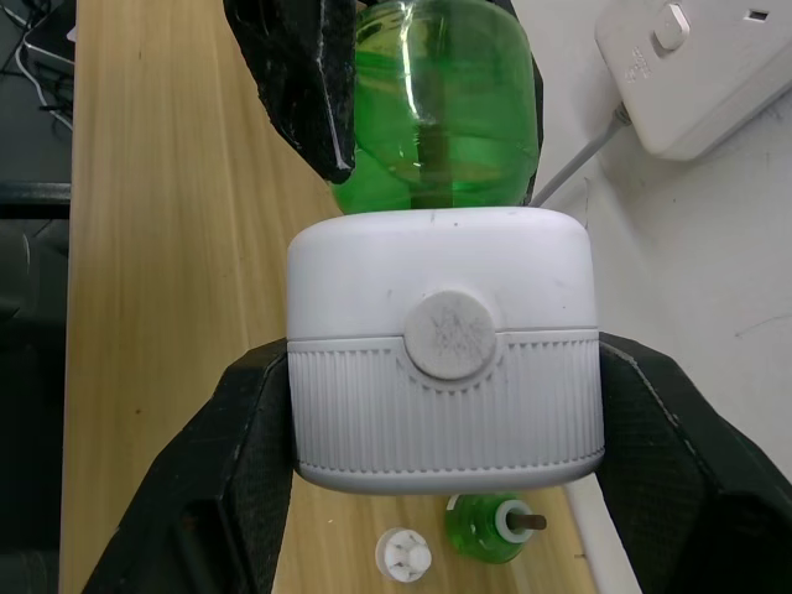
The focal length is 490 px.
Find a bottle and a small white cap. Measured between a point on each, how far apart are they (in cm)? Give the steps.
Bottle: at (488, 531), depth ≈ 26.8 cm
Small white cap: at (402, 551), depth ≈ 28.6 cm
Difference in the image plane ≈ 5.2 cm
Depth difference = 28.6 - 26.8 = 1.8 cm
Total distance = √(difference in the image plane² + depth difference²) = √(5.2² + 1.8²) = 5.5 cm
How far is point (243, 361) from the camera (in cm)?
8.3
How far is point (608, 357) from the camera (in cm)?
8.1
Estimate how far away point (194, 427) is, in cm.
6.6
